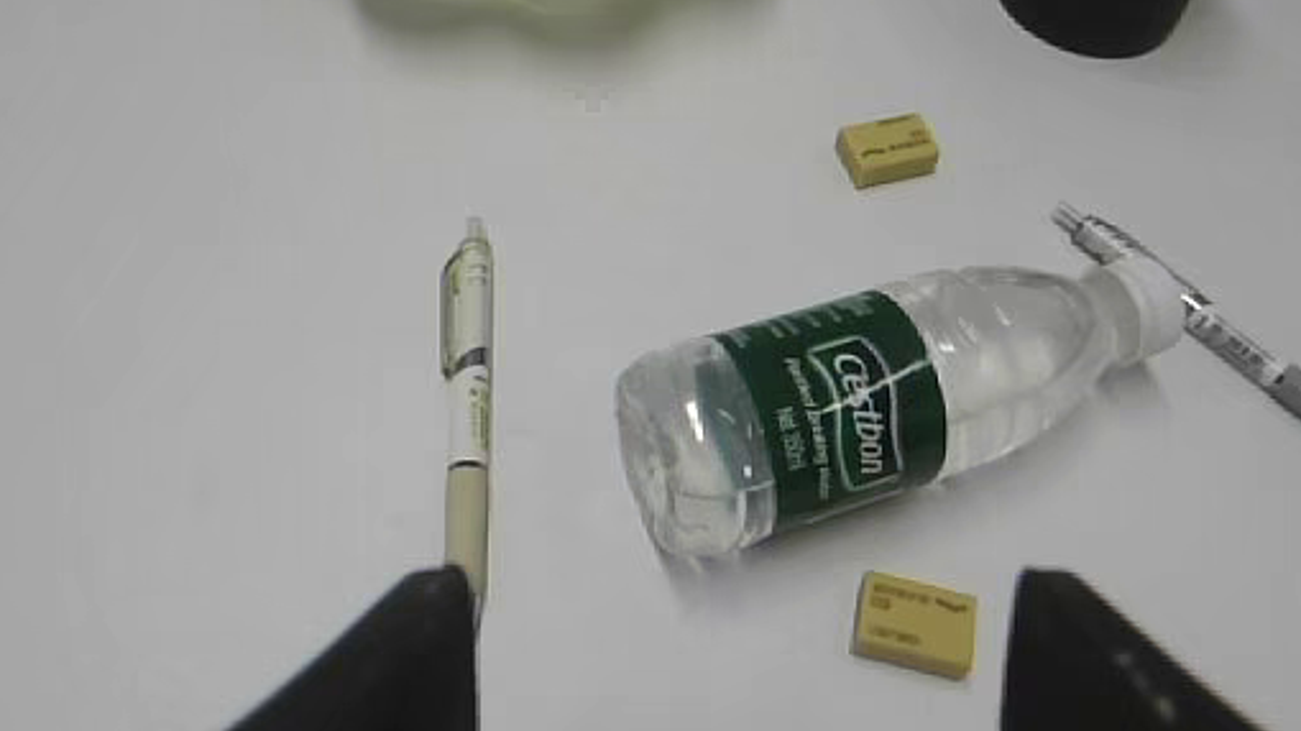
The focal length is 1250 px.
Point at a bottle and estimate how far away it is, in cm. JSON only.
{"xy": [788, 420], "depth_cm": 33.1}
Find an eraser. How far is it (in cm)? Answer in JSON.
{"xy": [918, 624], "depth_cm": 35.0}
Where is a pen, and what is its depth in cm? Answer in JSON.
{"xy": [1286, 382], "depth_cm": 41.4}
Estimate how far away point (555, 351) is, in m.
0.40
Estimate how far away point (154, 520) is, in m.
0.35
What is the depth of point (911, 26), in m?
0.51
